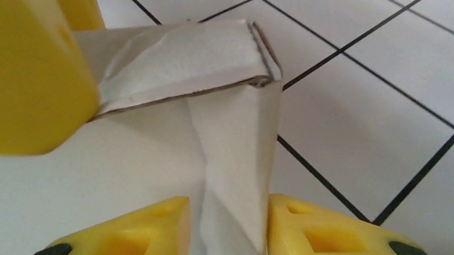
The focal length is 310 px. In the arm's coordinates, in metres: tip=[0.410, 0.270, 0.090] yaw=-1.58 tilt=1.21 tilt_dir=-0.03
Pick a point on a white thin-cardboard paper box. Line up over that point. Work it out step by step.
White thin-cardboard paper box: at (61, 191)
Spot straight below the gripper: (227, 211)
Error right in the picture: about -0.089 m
Error up in the picture: about 0.042 m
Picture right, in the arm's axes = (cos(yaw), sin(yaw)) = (cos(-1.58), sin(-1.58)) = (-0.009, -1.000)
Picture up, in the arm's axes = (-sin(yaw), cos(yaw)) = (1.000, -0.009)
Move = error right * picture right + error up * picture up = -0.089 * (-0.009, -1.000) + 0.042 * (1.000, -0.009) = (0.043, 0.089) m
Goal = tip + move = (0.410, 0.270) + (0.043, 0.089) = (0.453, 0.359) m
Length of the move = sqrt(0.043^2 + 0.089^2) = 0.099 m
Lined up to begin with (within 0.02 m)? 0.099 >= 0.02, so no
